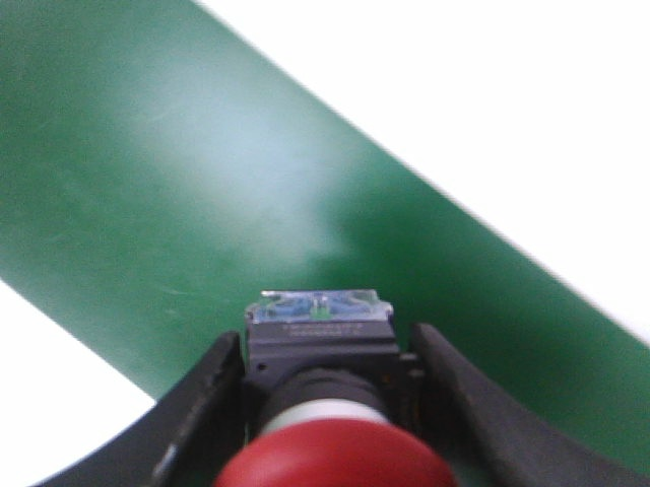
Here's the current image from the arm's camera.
more distant: the belt located at (131, 172) or the red button located at (339, 460) ... belt
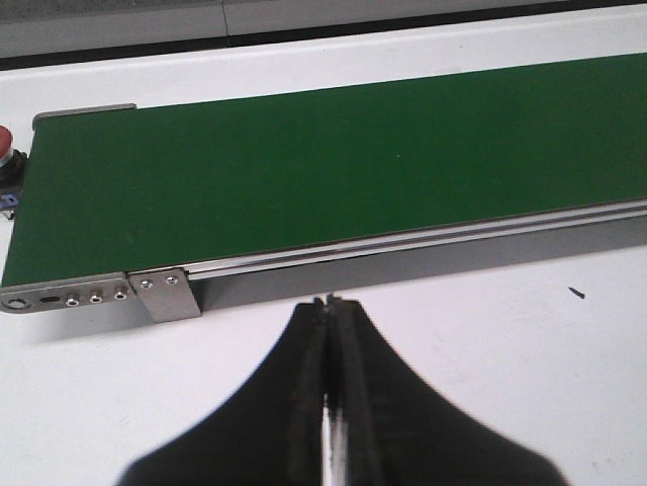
more distant: the red button located at (5, 142) or pixel (64, 71) ... pixel (64, 71)
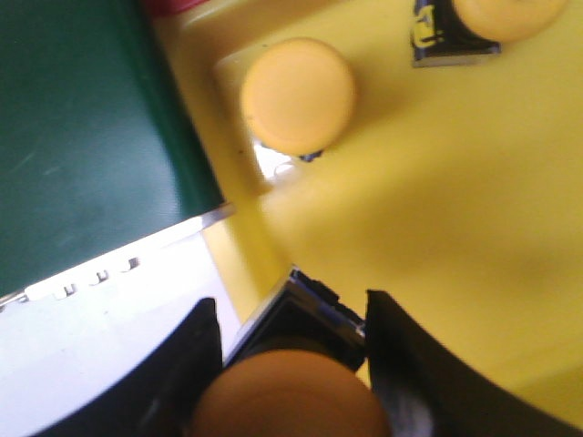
more distant: the yellow-capped push button located at (289, 397) or pixel (480, 260) ... pixel (480, 260)
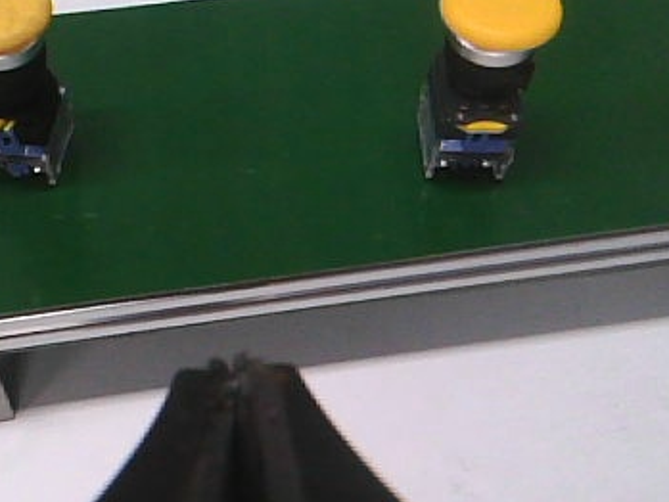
more distant: pixel (370, 483) or pixel (351, 6) ... pixel (351, 6)
